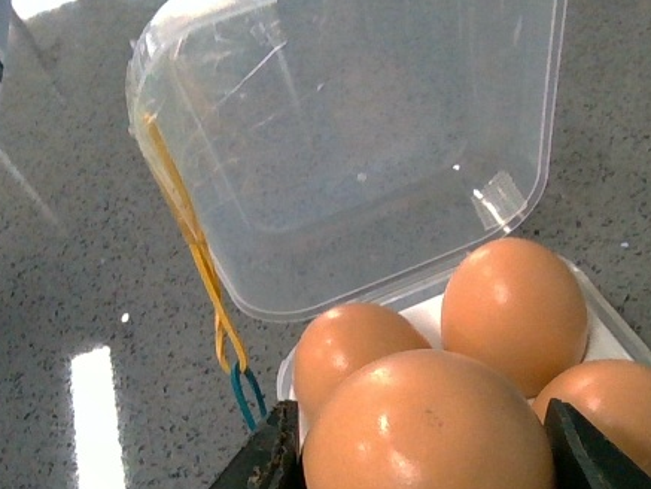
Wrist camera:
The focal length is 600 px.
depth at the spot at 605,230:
0.240 meters.
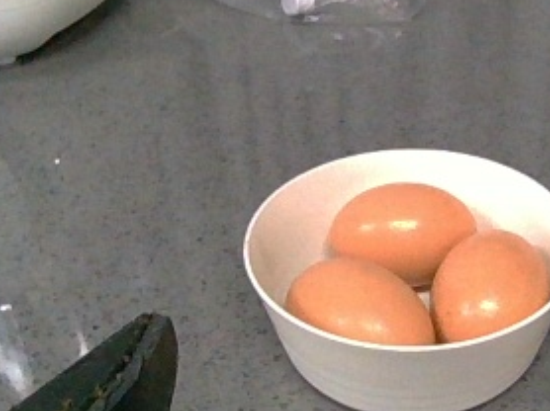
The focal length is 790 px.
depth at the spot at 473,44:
0.546 meters.
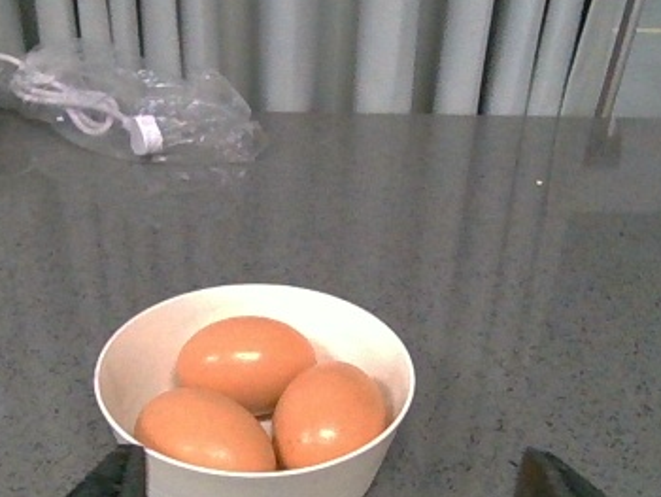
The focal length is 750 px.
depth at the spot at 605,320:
0.414 meters.
